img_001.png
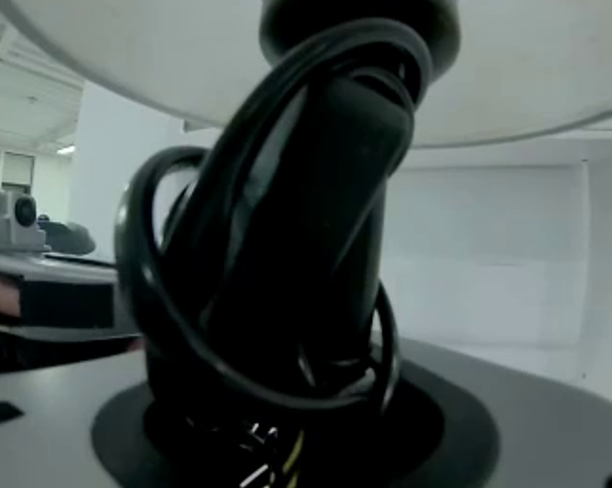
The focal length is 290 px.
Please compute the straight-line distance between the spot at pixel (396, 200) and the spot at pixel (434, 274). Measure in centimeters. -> 21.0 centimetres.
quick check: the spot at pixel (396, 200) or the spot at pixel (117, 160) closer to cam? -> The spot at pixel (396, 200).
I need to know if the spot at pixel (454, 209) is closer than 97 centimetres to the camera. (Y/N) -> Y.
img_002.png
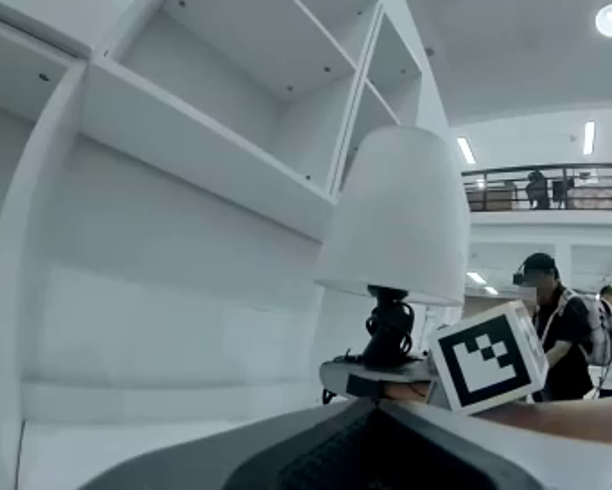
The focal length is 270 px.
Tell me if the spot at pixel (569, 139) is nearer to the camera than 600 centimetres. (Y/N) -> Y.
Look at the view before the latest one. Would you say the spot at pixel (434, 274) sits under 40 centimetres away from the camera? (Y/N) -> N.
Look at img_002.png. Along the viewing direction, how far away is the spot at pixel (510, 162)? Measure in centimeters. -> 391.1 centimetres.
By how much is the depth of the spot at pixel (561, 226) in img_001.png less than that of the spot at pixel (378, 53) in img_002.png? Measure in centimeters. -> 24.2 centimetres.
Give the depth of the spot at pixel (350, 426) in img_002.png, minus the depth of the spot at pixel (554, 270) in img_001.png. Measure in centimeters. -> -49.6 centimetres.
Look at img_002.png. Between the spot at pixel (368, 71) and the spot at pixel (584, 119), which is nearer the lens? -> The spot at pixel (368, 71).
